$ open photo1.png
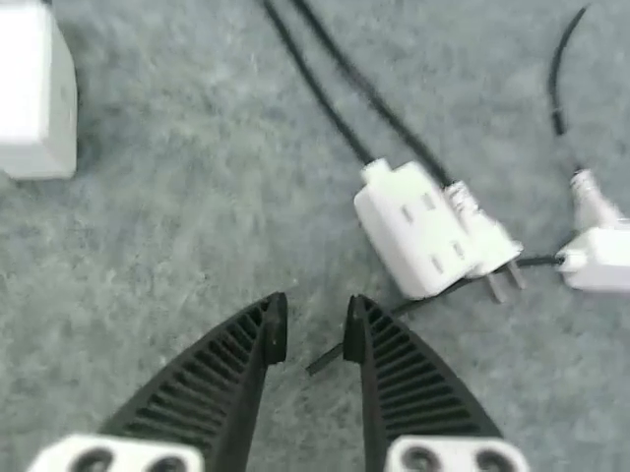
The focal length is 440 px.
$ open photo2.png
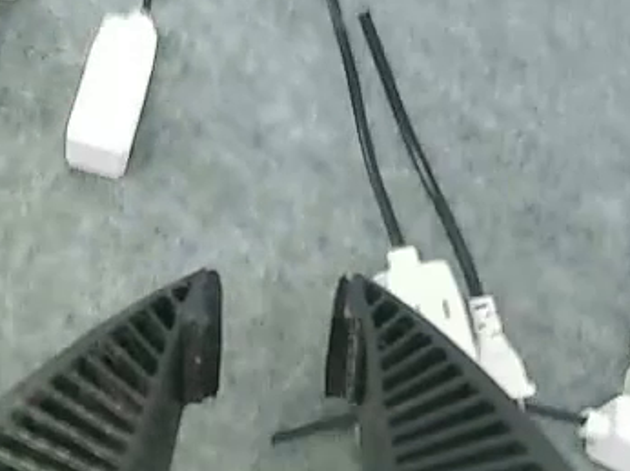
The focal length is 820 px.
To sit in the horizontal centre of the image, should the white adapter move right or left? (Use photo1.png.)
left

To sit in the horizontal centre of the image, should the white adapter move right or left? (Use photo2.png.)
right

